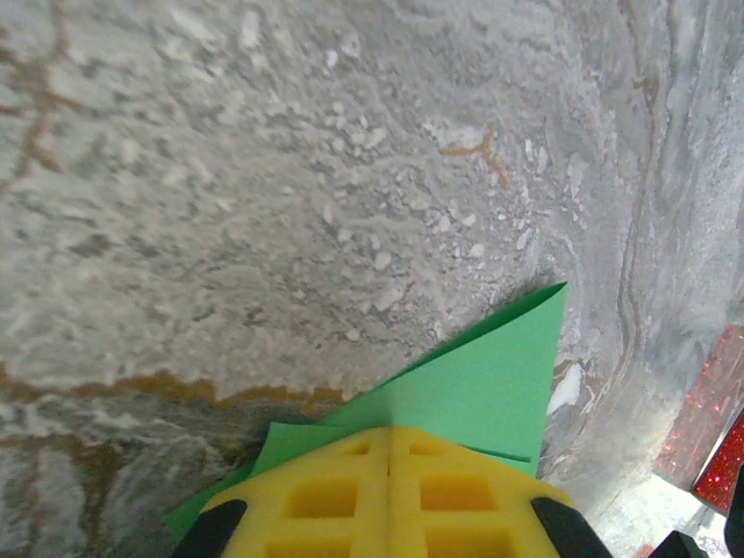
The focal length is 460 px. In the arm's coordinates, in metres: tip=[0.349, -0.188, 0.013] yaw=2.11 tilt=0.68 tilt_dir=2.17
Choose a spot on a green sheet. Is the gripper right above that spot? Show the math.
Green sheet: at (479, 392)
Spot straight below the gripper: (380, 448)
Offset right in the image ≈ 0.028 m
Offset up in the image ≈ 0.002 m
Image right, in the arm's axes = (cos(yaw), sin(yaw)) = (cos(2.11), sin(2.11)) = (-0.513, 0.858)
Image up, in the arm's axes = (-sin(yaw), cos(yaw)) = (-0.858, -0.513)
Move = offset right · image right + offset up · image up = 0.028 · (-0.513, 0.858) + 0.002 · (-0.858, -0.513) = (-0.016, 0.023) m
Target = tip + move = (0.349, -0.188) + (-0.016, 0.023) = (0.333, -0.165) m
Length of the move = √((-0.016)² + 0.023²) = 0.028 m
Lined up (within 0.02 m)? 0.028 ≥ 0.02, so no
